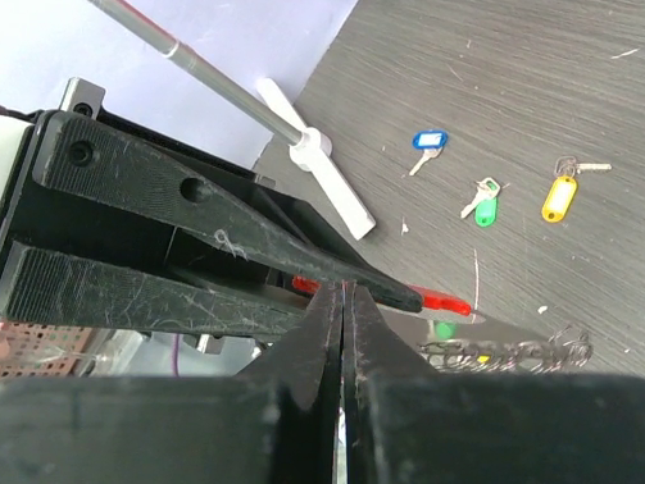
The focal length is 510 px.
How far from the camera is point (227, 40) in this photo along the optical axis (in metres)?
0.762

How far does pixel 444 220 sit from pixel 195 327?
44.9 cm

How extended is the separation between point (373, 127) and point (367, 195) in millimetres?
98

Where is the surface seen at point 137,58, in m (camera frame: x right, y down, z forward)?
(-0.257, -0.257, 0.710)

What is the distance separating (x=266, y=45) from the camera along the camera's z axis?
2.614 ft

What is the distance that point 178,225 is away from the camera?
15.5 cm

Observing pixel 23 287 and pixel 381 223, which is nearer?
pixel 23 287

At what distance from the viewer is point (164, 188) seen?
0.503 ft

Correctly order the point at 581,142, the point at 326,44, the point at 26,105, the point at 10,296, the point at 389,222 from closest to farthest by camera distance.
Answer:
the point at 10,296, the point at 581,142, the point at 389,222, the point at 26,105, the point at 326,44

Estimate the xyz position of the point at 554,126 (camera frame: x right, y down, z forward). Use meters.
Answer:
(0.243, -0.122, 0.511)

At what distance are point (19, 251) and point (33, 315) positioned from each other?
1.8cm

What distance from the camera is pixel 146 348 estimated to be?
0.881 m

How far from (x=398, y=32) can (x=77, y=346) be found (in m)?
0.785

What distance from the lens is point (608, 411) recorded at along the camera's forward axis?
0.032 metres

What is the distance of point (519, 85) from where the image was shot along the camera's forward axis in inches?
21.69

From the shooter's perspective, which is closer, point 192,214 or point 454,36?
point 192,214

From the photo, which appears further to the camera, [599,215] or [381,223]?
[381,223]

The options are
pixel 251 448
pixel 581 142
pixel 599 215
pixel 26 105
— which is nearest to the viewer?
pixel 251 448

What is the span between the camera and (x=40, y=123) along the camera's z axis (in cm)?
15.3

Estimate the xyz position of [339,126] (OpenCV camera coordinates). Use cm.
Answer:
(2.5, -16.7, 72.4)

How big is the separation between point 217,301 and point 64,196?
0.055 meters

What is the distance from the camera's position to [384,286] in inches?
6.35

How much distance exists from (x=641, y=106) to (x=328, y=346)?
1.627ft
